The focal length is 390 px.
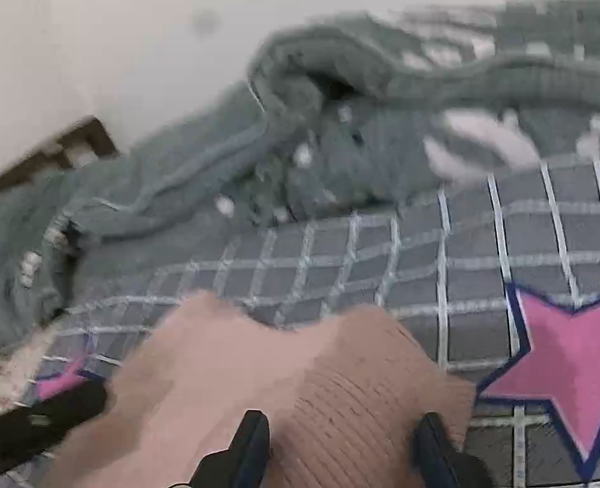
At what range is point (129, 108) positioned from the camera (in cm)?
101.8

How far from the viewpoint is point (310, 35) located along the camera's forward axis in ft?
1.147

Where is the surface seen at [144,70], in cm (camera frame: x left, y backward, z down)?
(42.1, -91.9, -48.3)

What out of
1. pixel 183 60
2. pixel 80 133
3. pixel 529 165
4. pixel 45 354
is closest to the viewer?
pixel 529 165

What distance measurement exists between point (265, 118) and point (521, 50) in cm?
26.3

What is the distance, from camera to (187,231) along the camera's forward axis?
0.453 metres

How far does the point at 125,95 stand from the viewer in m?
0.991

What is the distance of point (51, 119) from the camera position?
96.8 centimetres

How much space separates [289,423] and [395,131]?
0.905 ft

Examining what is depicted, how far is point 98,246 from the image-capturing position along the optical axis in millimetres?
535

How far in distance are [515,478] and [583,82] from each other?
29.8 centimetres

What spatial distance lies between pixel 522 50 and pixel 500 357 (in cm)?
27.3

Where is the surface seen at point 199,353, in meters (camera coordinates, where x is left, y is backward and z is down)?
(0.064, -0.229, 0.065)

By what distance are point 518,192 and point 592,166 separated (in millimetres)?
65

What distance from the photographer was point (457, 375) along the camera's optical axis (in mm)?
190

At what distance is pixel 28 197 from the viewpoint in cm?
70.2

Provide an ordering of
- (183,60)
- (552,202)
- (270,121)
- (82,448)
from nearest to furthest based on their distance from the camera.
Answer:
(82,448) < (552,202) < (270,121) < (183,60)

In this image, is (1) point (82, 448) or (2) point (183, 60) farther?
(2) point (183, 60)

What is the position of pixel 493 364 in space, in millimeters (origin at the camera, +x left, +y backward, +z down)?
(-104, -183, 62)

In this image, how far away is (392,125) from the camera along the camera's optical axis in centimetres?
32.9

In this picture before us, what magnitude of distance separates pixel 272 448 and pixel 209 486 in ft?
0.126

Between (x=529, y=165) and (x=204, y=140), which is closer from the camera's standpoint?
(x=529, y=165)

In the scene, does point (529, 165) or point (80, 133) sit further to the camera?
point (80, 133)
